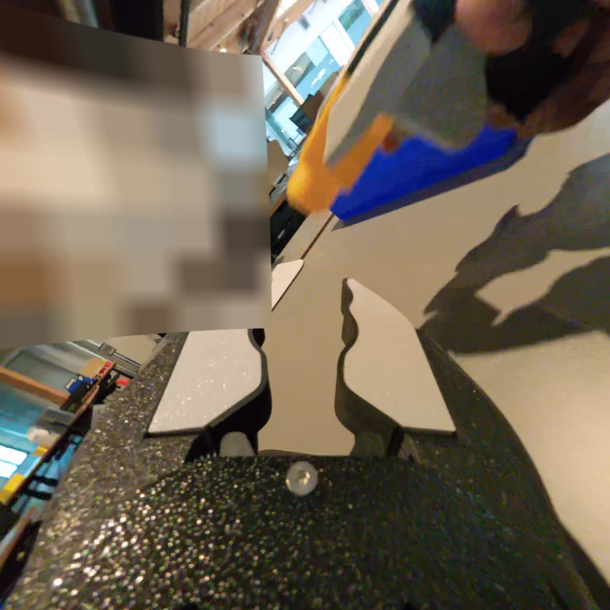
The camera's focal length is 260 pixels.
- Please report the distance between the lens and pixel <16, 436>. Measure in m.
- 4.881 m
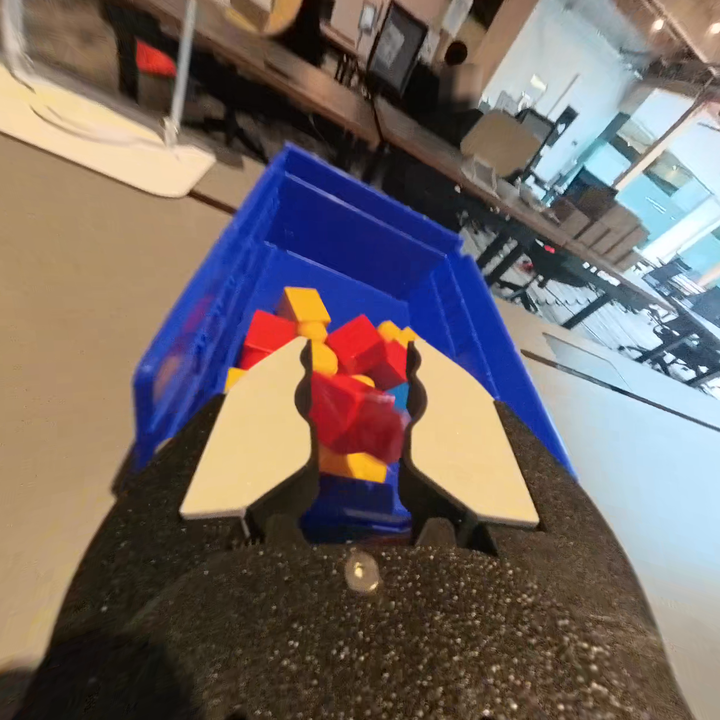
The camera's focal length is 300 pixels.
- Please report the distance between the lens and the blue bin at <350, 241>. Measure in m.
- 0.337 m
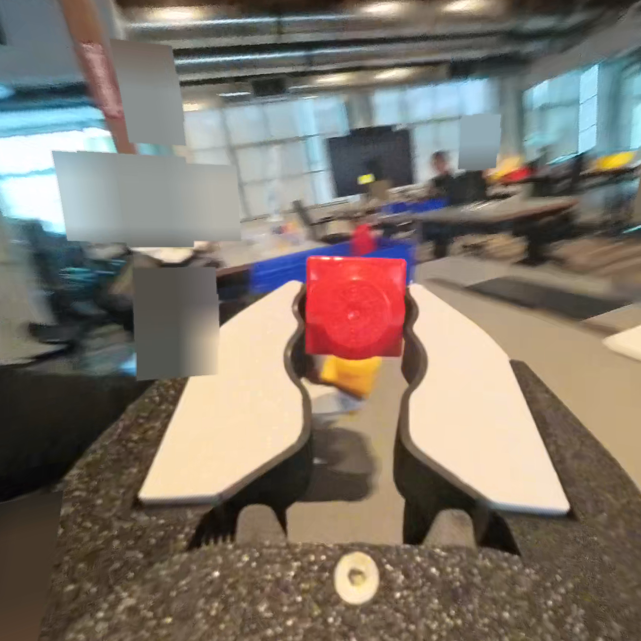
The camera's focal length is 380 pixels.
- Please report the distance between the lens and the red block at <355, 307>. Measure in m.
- 0.114 m
